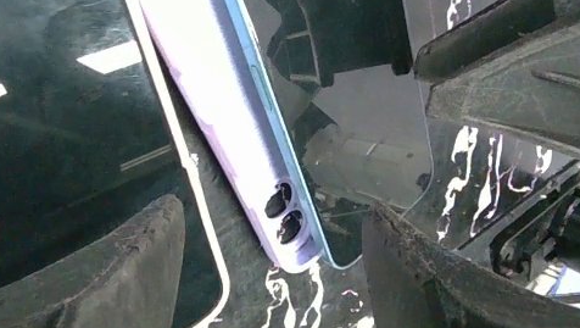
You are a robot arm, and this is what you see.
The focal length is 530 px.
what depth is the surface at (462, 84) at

17.5 cm

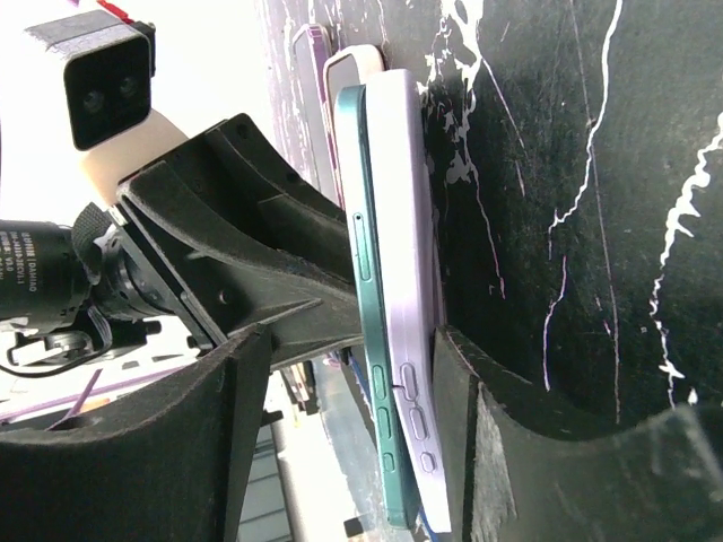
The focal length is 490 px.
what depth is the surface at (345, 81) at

24.8 cm

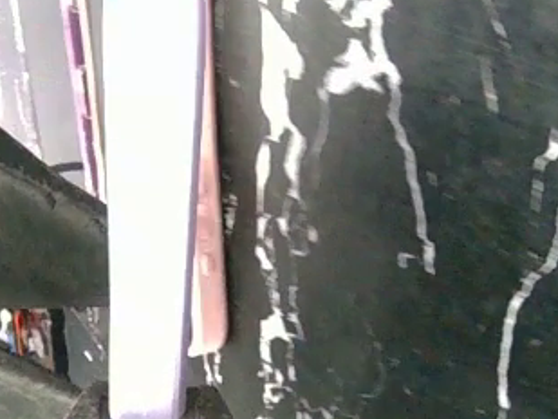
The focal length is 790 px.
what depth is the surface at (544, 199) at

14.3 cm

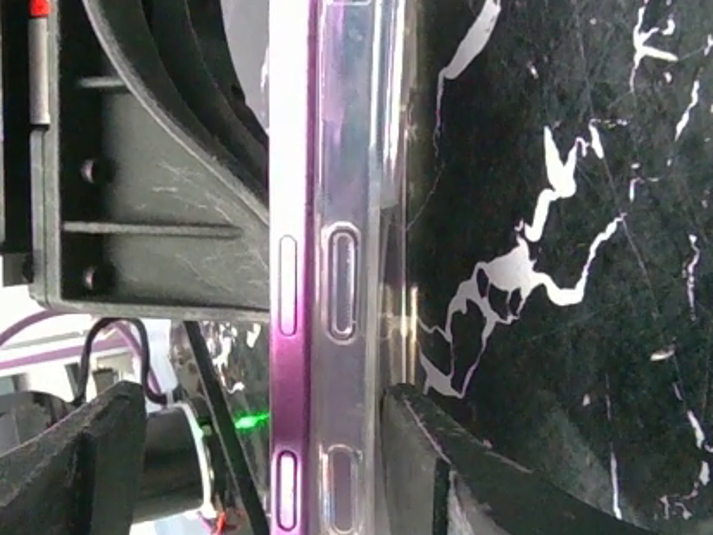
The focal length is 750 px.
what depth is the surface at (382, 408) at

14.0 cm

